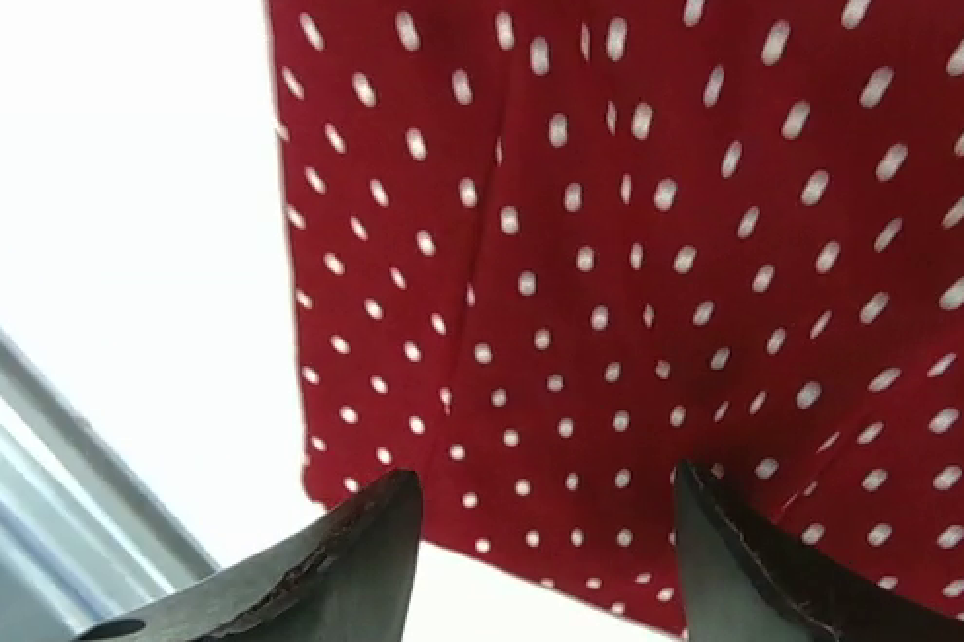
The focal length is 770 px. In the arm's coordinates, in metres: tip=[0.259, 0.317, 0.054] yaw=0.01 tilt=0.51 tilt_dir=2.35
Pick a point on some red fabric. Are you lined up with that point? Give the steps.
Red fabric: pixel (900, 304)
Going straight down, the gripper lands at: (574, 440)
Gap right in the image ≈ 0.057 m
Gap up in the image ≈ 0.040 m
Image right, in the arm's axes = (cos(yaw), sin(yaw)) = (cos(0.01), sin(0.01)) = (1.000, 0.010)
Image up, in the arm's axes = (-sin(yaw), cos(yaw)) = (-0.010, 1.000)
Move = gap right × image right + gap up × image up = 0.057 × (1.000, 0.010) + 0.040 × (-0.010, 1.000) = (0.057, 0.041) m
Target = tip + move = (0.259, 0.317) + (0.057, 0.041) = (0.316, 0.358) m
Length of the move = √(0.057² + 0.041²) = 0.070 m
Lined up (within 0.02 m)? 0.070 ≥ 0.02, so no
